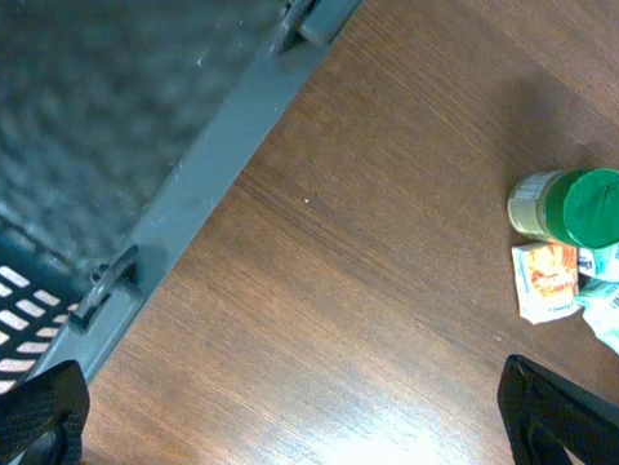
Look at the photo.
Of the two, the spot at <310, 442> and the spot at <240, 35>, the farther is the spot at <310, 442>.
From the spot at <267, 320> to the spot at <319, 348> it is 0.06 meters.
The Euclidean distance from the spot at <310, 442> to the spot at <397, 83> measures 0.37 meters.
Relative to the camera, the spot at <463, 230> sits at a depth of 0.43 meters.
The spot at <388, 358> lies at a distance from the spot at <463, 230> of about 0.15 meters.
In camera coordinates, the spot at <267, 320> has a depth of 0.42 meters.
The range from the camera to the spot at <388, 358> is 0.43 meters.
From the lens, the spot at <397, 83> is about 0.40 meters away.
